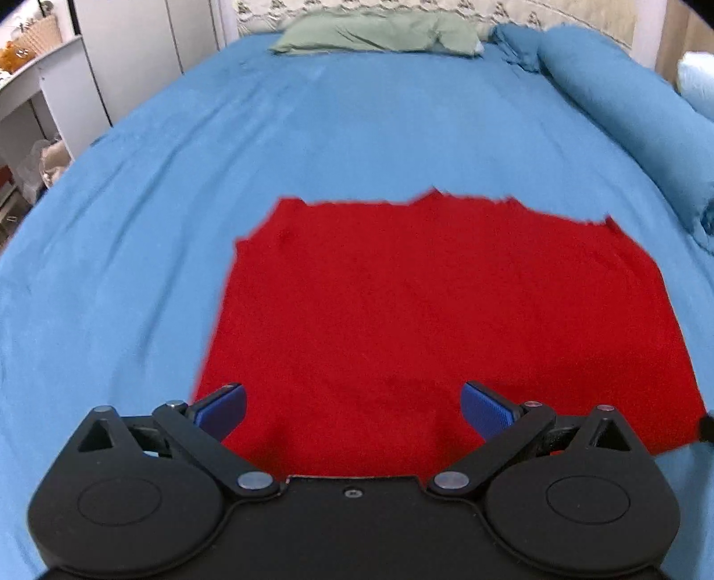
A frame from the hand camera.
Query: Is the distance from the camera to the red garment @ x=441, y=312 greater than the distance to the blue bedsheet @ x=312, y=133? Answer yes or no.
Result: no
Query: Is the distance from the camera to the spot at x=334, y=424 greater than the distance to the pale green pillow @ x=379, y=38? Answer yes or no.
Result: no
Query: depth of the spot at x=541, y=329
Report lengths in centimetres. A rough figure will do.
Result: 25 cm
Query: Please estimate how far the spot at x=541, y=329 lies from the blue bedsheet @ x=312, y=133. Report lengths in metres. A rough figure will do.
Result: 0.41 m
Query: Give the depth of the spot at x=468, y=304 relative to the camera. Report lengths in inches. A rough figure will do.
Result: 10 in
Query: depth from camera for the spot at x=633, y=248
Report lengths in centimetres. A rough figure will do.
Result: 29 cm
